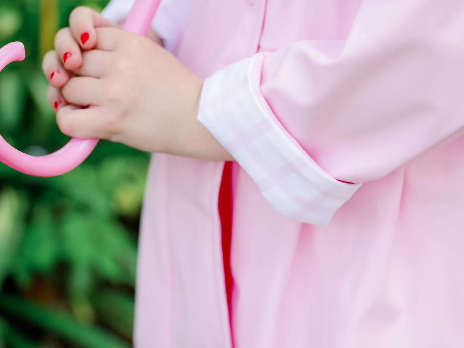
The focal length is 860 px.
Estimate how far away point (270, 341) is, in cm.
54.7
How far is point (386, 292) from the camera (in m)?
0.513
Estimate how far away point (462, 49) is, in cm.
43.5
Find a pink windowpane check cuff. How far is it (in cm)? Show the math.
Position in the image: (267, 146)
Endpoints: (211, 76), (328, 222)
Apparent size = √((328 − 211)² + (222 − 76)²) = 187 px
Real size ≈ 10.5 cm
Distance from the camera = focal length × real size / apparent size = 860 × 10.5 / 187 = 48.3 cm
